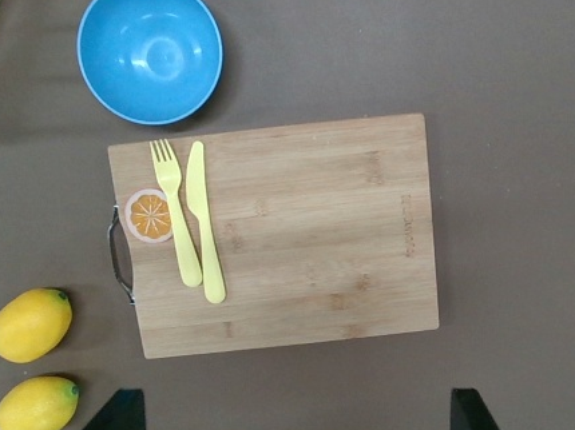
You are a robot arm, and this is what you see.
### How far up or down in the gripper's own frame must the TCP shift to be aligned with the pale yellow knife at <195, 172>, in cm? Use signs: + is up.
6.2

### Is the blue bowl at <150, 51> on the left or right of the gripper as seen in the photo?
left

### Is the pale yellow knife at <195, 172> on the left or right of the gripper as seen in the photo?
left

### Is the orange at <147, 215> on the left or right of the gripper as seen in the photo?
left

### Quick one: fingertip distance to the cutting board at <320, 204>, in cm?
38.8

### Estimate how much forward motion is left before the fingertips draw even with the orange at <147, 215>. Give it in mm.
379

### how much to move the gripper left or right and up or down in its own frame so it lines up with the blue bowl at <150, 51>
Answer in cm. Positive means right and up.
-17.3, 18.4

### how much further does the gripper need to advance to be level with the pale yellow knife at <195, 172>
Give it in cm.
37.8

